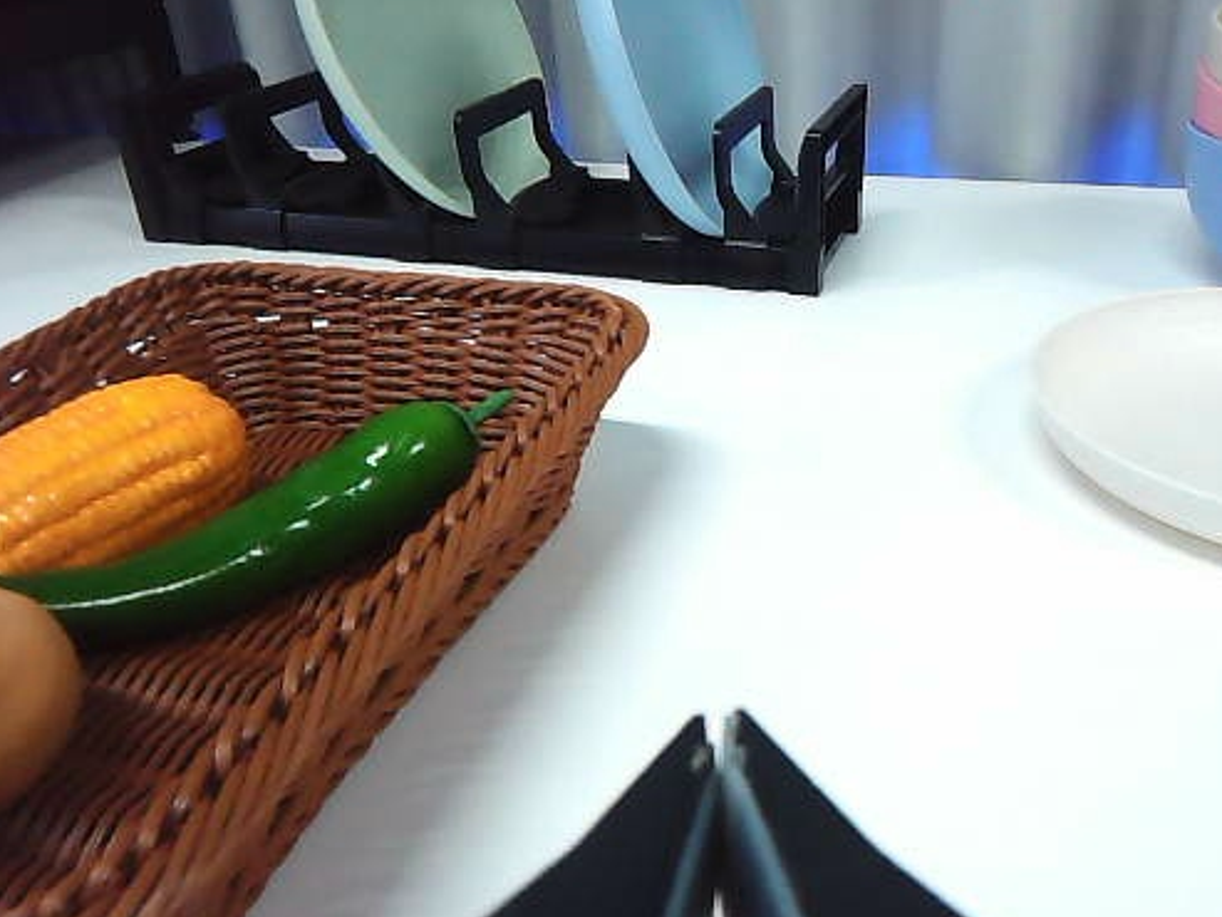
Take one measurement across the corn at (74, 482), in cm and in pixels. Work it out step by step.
Actual span ≈ 4.4 cm
Endpoints: (46, 416), (108, 561)
Span in pixels = √((108 − 46)² + (561 − 416)²) = 158 px
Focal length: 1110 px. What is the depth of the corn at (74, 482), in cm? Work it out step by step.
Distance from the camera = focal length × actual span ÷ span in pixels = 1110 × 4.4 ÷ 158 = 30.9 cm
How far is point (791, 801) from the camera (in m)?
0.105
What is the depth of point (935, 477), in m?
0.403
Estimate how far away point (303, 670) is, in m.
0.218
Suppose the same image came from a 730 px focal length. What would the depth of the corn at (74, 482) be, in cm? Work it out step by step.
Distance from the camera = focal length × actual span ÷ span in pixels = 730 × 4.4 ÷ 158 = 20.3 cm
